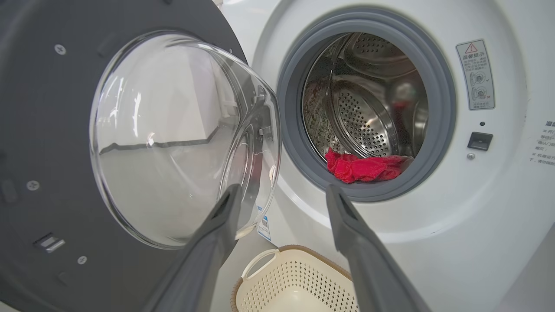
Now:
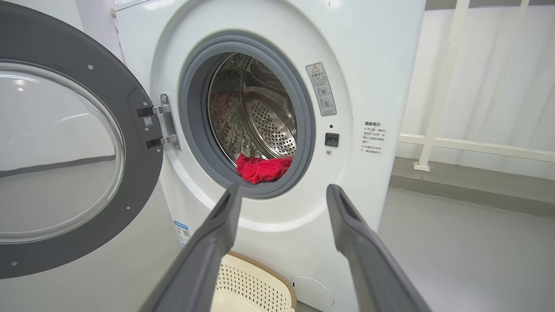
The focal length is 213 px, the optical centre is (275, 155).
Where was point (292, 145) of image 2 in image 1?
[383, 142]
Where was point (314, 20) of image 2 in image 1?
out of view
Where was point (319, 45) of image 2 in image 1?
[485, 16]
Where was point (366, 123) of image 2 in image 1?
[547, 123]
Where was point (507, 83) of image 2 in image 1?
out of view
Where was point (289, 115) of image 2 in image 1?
[387, 107]
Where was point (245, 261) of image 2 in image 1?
[328, 264]
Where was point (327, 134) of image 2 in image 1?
[473, 134]
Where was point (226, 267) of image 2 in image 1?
[307, 266]
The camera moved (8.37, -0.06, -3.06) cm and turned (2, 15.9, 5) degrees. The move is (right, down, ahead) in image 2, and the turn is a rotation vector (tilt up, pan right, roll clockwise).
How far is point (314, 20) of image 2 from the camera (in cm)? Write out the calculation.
Same point in image 1: out of view, so can't triangulate
Depth ~ 28.3 cm
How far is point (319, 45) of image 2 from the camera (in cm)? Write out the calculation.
Same point in image 1: (485, 16)
Lens distortion: too large to triangulate
Depth ~ 30.4 cm
